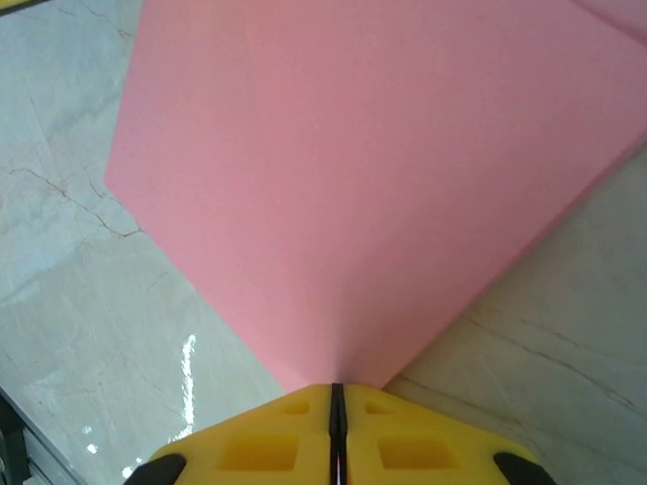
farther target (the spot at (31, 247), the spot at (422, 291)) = spot at (31, 247)
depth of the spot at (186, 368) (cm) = 13
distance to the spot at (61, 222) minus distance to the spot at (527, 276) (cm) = 8
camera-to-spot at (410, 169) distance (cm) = 7
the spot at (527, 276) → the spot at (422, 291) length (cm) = 2
